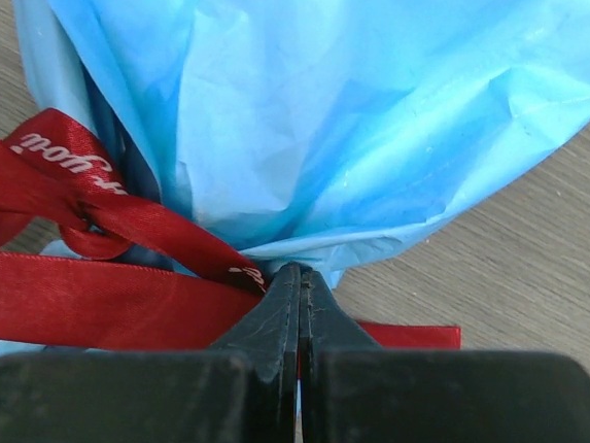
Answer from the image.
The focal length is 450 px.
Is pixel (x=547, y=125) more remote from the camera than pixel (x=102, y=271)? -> yes
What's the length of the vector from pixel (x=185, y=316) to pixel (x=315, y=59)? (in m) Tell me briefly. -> Roughly 0.083 m.
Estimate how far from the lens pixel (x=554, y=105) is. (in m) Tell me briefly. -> About 0.147 m from the camera.
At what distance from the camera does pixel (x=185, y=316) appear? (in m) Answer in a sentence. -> It's 0.133 m away.
